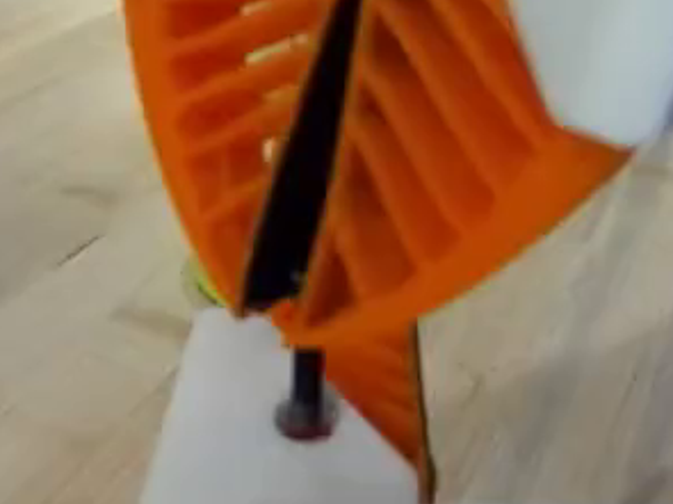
Input: I'd like the distance from the camera to pixel column 163, row 12. (Unit: inches) Round it. Number only.
Output: 6
Input: What depth would a depth sensor at the camera report for pixel column 87, row 491 (inches)? Round it. Number only.
Output: 13
Input: Of the two, pixel column 302, row 493 and pixel column 231, row 169, which one is farther back?
Output: pixel column 231, row 169
Input: What's the depth of pixel column 7, row 445 in this frame (inches)? Round it. Number only.
Output: 13
